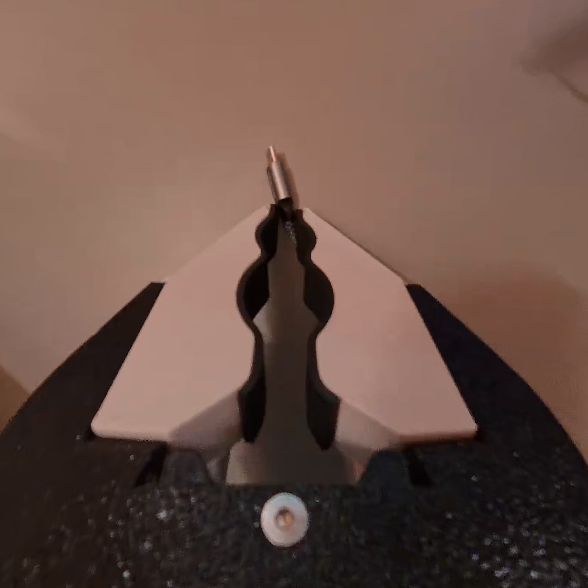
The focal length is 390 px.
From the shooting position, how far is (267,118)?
15.3 cm

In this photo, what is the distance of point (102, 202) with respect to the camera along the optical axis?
0.161 meters

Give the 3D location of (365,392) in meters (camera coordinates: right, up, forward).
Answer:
(0.013, -0.017, 0.073)

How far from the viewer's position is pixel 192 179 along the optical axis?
15.7 centimetres

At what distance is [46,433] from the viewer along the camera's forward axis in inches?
2.60

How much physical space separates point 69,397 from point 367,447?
0.175ft

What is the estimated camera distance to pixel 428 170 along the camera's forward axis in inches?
5.74

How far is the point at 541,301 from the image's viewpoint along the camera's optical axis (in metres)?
0.142

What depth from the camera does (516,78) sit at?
0.463 ft

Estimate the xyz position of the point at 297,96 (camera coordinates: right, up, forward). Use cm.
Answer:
(0.1, 8.2, 15.1)

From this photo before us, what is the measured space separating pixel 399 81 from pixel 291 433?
14.2 centimetres

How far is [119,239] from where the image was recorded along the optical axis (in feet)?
0.527

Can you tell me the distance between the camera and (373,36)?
147 millimetres

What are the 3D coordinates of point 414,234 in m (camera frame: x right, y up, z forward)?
(0.046, 0.024, 0.147)
